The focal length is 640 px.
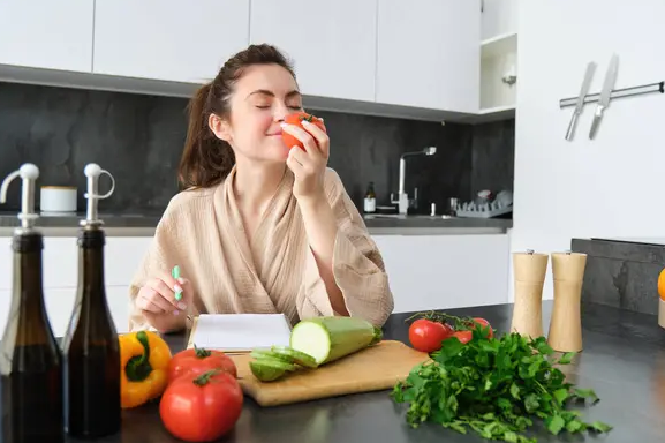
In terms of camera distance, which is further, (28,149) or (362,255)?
(28,149)

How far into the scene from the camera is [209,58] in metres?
2.82

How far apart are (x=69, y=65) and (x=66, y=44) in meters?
0.08

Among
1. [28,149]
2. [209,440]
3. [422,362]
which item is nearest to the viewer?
[209,440]

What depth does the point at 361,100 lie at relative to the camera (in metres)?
3.22

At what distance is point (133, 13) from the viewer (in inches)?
104

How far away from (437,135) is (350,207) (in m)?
2.39

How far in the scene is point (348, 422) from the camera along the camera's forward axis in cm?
75

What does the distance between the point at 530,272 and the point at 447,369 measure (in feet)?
1.26

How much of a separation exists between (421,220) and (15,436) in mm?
2624

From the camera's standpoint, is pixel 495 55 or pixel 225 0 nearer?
pixel 225 0

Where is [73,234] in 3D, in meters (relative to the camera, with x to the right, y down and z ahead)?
(-0.99, 0.05, 2.43)

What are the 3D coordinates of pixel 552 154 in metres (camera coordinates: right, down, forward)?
(1.05, -0.32, 3.05)

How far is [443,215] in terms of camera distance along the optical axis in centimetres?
389

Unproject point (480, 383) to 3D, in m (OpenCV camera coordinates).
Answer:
(0.17, 0.19, 0.75)

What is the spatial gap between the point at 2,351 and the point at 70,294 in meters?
1.96

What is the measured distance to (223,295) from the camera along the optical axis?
5.05 feet

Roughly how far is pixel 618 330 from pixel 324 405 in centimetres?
80

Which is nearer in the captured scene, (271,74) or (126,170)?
(271,74)

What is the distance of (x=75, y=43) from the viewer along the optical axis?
256 centimetres

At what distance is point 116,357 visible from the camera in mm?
665

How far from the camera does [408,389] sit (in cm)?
80

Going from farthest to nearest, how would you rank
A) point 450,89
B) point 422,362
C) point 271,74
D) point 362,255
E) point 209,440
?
1. point 450,89
2. point 271,74
3. point 362,255
4. point 422,362
5. point 209,440
